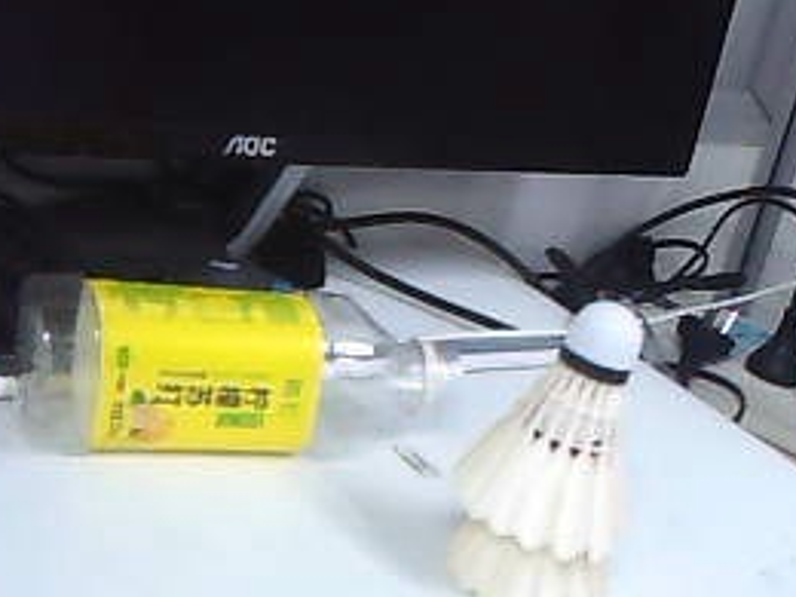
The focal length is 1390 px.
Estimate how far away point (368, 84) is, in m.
0.63
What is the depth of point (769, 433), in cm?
82.5
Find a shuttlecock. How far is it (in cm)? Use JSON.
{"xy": [540, 488], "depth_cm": 47.8}
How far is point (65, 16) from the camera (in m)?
0.53
